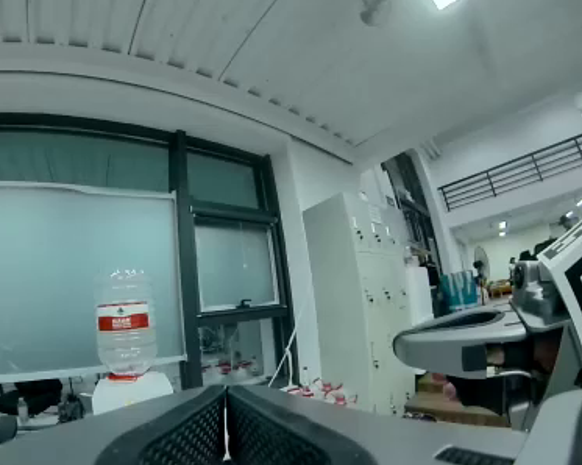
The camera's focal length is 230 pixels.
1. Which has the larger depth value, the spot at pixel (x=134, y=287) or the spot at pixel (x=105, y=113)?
the spot at pixel (x=105, y=113)
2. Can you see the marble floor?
no
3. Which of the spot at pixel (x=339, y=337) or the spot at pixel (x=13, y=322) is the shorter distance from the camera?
the spot at pixel (x=13, y=322)
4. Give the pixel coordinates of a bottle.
(x=122, y=334)
